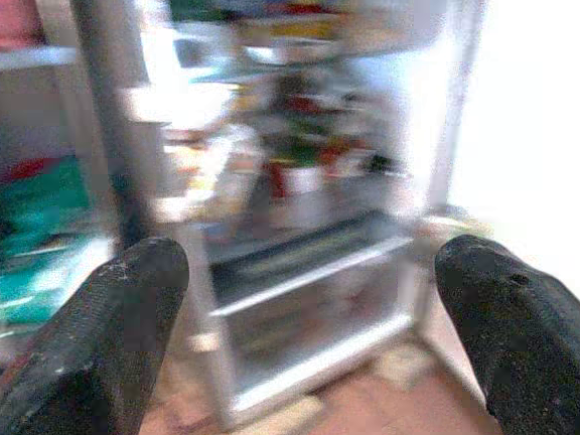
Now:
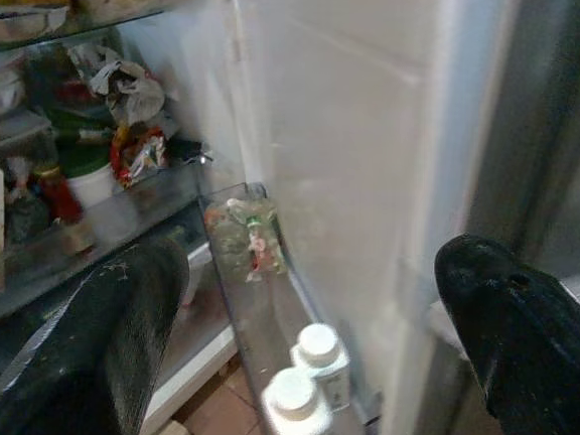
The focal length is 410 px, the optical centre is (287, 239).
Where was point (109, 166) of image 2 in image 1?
[318, 166]
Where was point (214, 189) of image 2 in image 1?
[398, 204]
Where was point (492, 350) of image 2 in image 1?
on the gripper
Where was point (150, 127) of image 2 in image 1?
[358, 141]
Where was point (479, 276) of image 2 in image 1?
on the gripper
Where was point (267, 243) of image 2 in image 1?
hidden
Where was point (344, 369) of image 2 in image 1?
hidden
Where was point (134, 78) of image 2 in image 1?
[357, 100]
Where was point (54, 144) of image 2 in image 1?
[288, 141]
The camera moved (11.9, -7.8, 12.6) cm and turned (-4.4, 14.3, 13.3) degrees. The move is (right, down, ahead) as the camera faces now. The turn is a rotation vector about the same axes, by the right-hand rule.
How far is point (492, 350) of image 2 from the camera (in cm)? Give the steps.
Match in image 1: it moves with the camera, so can't triangulate
Estimated depth: about 7.7 cm
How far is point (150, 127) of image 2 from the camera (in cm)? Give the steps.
Match in image 1: (358, 141)
Lens distortion: small
Without the rotation = (358, 141) rotated by (4.4, -14.3, -13.3) degrees = (228, 106)
Disparity in x = 228 - 150 = 78 px
Pixels from centre = 228 - 287 = -59 px
Depth = (focal length * move right - pixels from centre * move ahead) / disparity = (410 * 11.9 - (-59) * 12.6) / 78 = (4879 - (-743.4)) / 78 = 5622.4 / 78 = 72.1 cm
